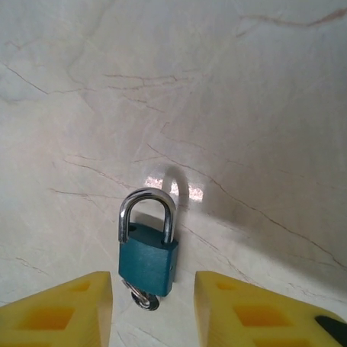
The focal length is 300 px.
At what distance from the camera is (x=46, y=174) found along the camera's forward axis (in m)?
0.150

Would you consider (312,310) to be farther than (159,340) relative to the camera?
No

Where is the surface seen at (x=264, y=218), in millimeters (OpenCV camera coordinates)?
(30, 15, 101)

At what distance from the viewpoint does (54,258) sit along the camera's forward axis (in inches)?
6.70

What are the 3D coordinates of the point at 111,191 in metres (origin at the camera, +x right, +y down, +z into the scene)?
(-0.027, 0.008, 0.131)

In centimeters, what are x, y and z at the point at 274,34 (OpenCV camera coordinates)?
(2.7, -3.8, 8.4)

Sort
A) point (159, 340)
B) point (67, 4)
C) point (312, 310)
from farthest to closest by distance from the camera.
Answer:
point (159, 340), point (67, 4), point (312, 310)

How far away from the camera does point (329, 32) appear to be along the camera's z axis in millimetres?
78

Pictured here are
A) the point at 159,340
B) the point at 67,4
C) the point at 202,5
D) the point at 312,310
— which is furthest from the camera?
the point at 159,340

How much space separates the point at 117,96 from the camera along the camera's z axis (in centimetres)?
11.4

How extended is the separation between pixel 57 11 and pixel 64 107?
0.125 feet

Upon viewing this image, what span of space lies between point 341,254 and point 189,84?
7.0 centimetres

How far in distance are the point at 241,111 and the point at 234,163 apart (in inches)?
0.67

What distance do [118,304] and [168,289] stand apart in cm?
4.6

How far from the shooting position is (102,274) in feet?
0.281

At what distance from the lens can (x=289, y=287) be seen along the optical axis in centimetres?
10.4

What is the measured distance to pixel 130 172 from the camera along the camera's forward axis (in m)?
0.123

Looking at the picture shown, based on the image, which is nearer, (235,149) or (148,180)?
(235,149)

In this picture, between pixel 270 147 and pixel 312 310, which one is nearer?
pixel 312 310

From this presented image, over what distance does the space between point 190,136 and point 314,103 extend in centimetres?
3.9

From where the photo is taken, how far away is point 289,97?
8.7 centimetres

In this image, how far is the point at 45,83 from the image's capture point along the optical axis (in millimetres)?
131
